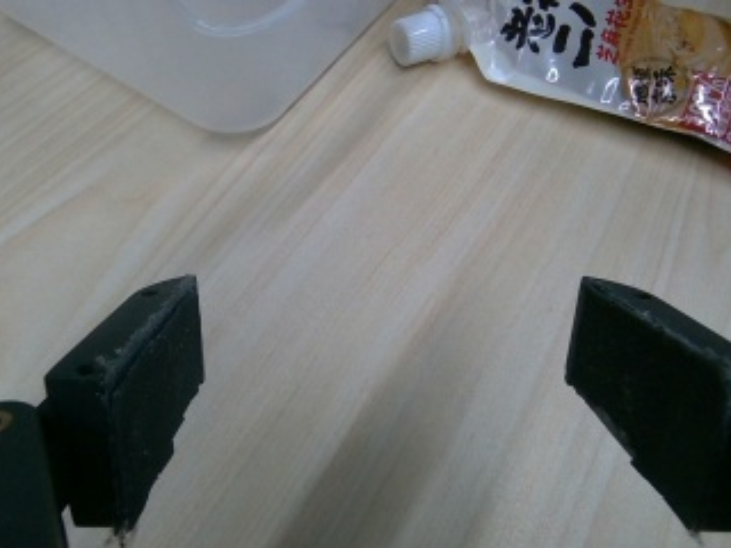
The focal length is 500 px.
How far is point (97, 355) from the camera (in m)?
0.069
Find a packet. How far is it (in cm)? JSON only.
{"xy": [713, 78], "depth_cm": 18.5}
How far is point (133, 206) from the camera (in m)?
0.162
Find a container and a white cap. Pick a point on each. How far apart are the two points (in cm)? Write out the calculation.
Container: at (222, 58), depth: about 18.3 cm
White cap: at (421, 33), depth: about 18.8 cm
Difference in the image plane: about 7.5 cm
Depth difference = 18.8 - 18.3 = 0.5 cm
Total distance = sqrt(difference in the image plane^2 + depth difference^2) = sqrt(7.5^2 + 0.5^2) = 7.5 cm
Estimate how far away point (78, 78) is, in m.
0.184
